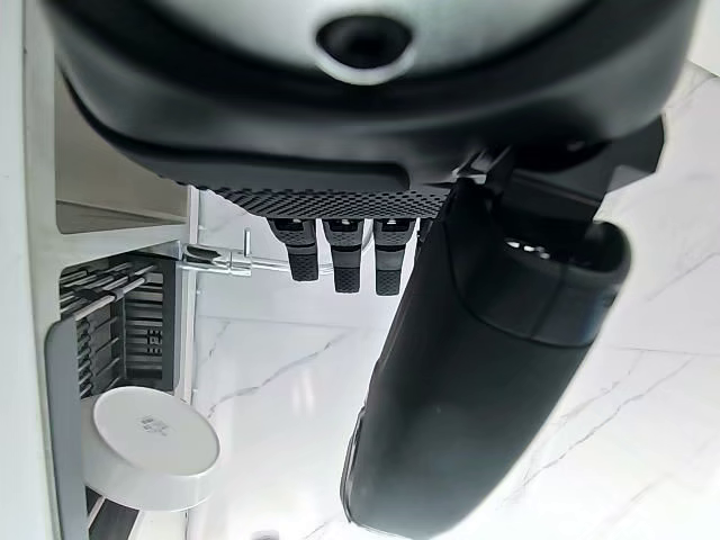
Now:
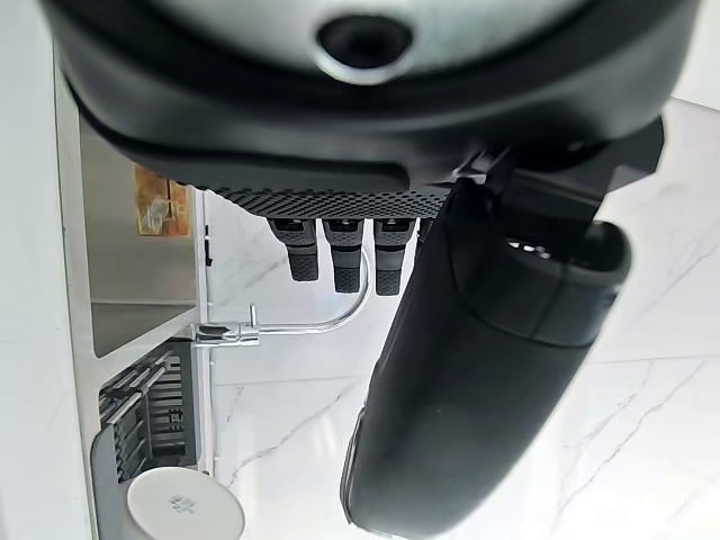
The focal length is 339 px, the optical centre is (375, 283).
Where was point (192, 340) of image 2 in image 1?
[178, 260]
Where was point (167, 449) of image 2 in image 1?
[142, 372]
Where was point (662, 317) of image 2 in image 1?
[662, 310]
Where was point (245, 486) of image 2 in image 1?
[223, 422]
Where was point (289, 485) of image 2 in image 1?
[266, 425]
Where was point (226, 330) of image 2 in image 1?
[217, 254]
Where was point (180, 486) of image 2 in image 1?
[153, 407]
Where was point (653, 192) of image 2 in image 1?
[681, 179]
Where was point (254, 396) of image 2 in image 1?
[240, 333]
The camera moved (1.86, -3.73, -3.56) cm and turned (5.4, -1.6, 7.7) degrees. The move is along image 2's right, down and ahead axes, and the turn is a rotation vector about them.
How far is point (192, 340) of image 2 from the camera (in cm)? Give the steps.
Same point in image 1: (178, 260)
Lens distortion: small
With the camera's turn undone = (178, 260) rotated by (-5.4, 1.6, -7.7) degrees = (191, 318)
Shift in y = 318 - 340 = -22 px
Pixels from centre = 318 - 283 = 35 px
Depth = (focal length * move down - pixels from centre * move ahead) / shift = (339 * (-3.73) - 35 * (-3.56)) / (-22) = (-1264.47 - (-124.6)) / (-22) = -1139.87 / (-22) = 51.8 cm
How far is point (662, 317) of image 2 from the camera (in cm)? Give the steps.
Same point in image 1: (662, 310)
Lens distortion: small
With the camera's turn undone = (662, 310) rotated by (-5.4, 1.6, -7.7) degrees = (684, 303)
Shift in x = 684 - 662 = 22 px
Pixels from centre = 684 - 375 = 309 px
Depth = (focal length * move right - pixels from centre * move ahead) / shift = (339 * 1.86 - 309 * (-3.56)) / 22 = (630.54 - (-1100.04)) / 22 = 1730.58 / 22 = 78.7 cm
